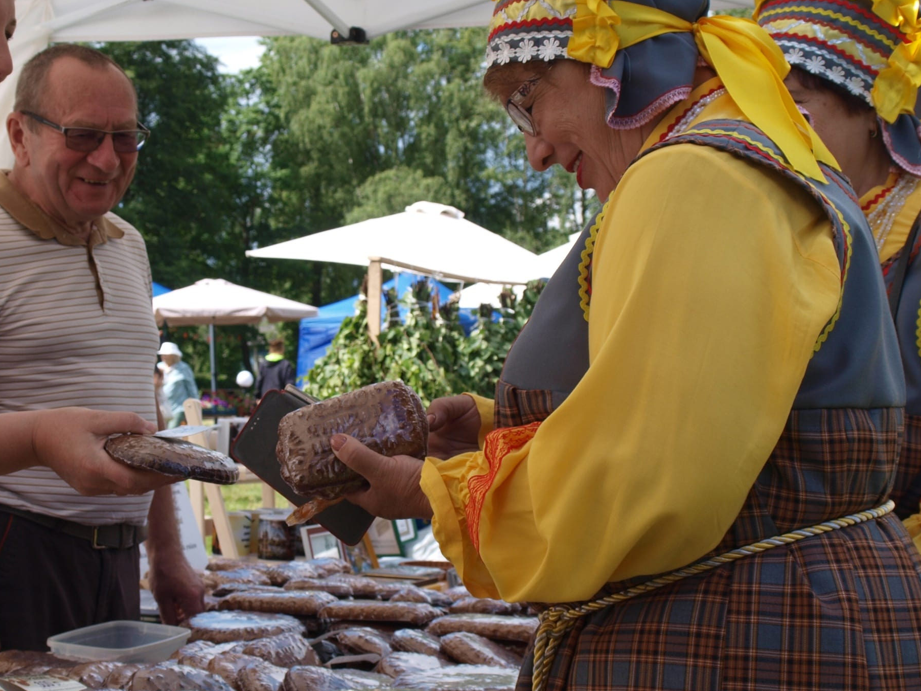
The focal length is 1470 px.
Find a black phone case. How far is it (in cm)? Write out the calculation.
Position in the image: (270, 468)
Endpoints: (251, 416), (354, 543)
Size in pixels = √((354 − 251)² + (543 − 416)²) = 164 px
True size ≈ 18.1 cm
Distance from the camera = focal length × true size / size in pixels = 1470 × 18.1 / 164 = 162.2 cm
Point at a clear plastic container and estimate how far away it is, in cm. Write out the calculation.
Position in the image: (120, 642)
Endpoints: (50, 645), (190, 637)
Size in pixels = √((190 − 50)² + (645 − 637)²) = 140 px
True size ≈ 17.7 cm
Distance from the camera = focal length × true size / size in pixels = 1470 × 17.7 / 140 = 185.8 cm
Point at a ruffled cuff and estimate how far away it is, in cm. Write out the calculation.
Position in the image: (455, 529)
Endpoints: (427, 461), (482, 597)
Size in pixels = √((482 − 427)² + (597 − 461)²) = 147 px
True size ≈ 13.3 cm
Distance from the camera = focal length × true size / size in pixels = 1470 × 13.3 / 147 = 133.0 cm
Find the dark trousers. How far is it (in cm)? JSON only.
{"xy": [42, 579], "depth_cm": 200.3}
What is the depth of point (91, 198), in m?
2.063
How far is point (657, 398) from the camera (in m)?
1.210
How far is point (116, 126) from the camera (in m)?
2.052
